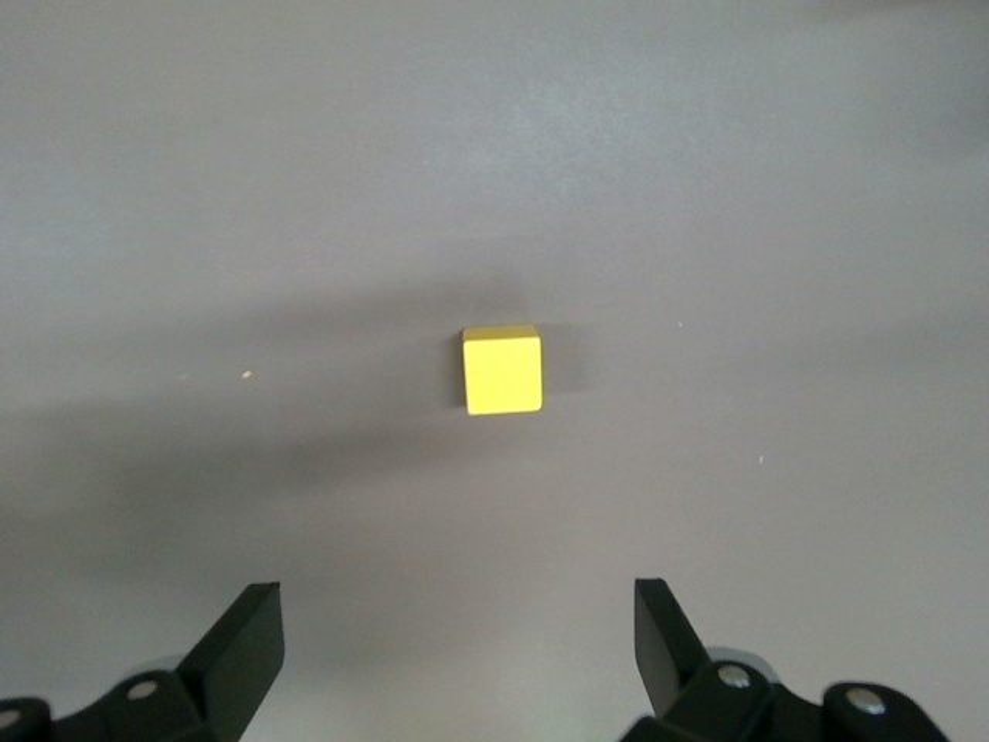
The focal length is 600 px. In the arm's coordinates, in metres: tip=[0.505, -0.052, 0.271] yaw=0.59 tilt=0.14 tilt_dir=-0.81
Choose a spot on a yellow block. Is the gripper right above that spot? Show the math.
Yellow block: at (502, 371)
Spot straight below the gripper: (469, 373)
Offset right in the image ≈ 0.022 m
Offset up in the image ≈ 0.001 m
Image right, in the arm's axes = (cos(yaw), sin(yaw)) = (cos(0.59), sin(0.59)) = (0.831, 0.556)
Image up, in the arm's axes = (-sin(yaw), cos(yaw)) = (-0.556, 0.831)
Move = offset right × image right + offset up × image up = 0.022 × (0.831, 0.556) + 0.001 × (-0.556, 0.831) = (0.018, 0.013) m
New position = tip + move = (0.505, -0.052) + (0.018, 0.013) = (0.523, -0.039) m
Distance to move = √(0.018² + 0.013²) = 0.022 m
Lined up (within 0.02 m)? 0.022 ≥ 0.02, so no
